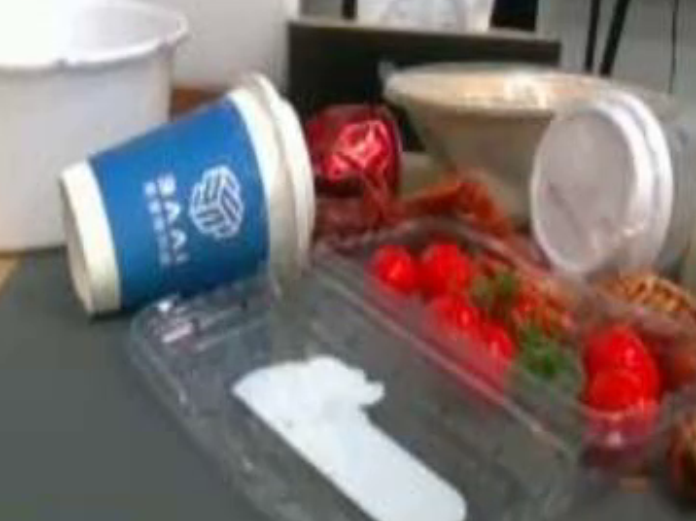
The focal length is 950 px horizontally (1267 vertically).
The distance between the lens and the blue cup is 45.6cm.
